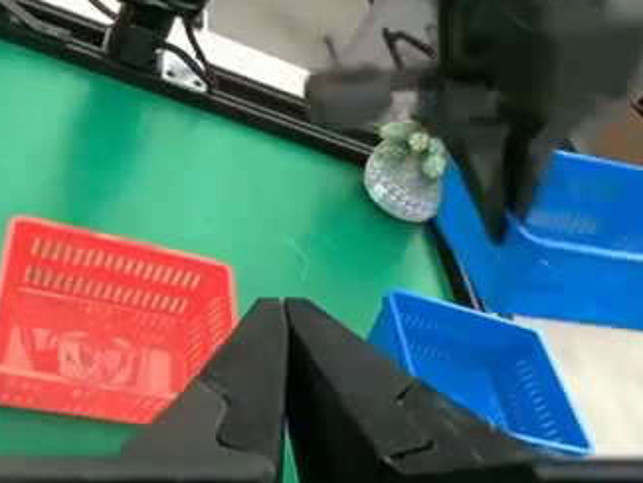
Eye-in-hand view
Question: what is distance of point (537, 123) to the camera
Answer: 30.6 centimeters

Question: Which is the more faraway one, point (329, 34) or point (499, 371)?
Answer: point (329, 34)

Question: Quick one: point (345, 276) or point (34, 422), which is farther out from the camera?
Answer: point (345, 276)

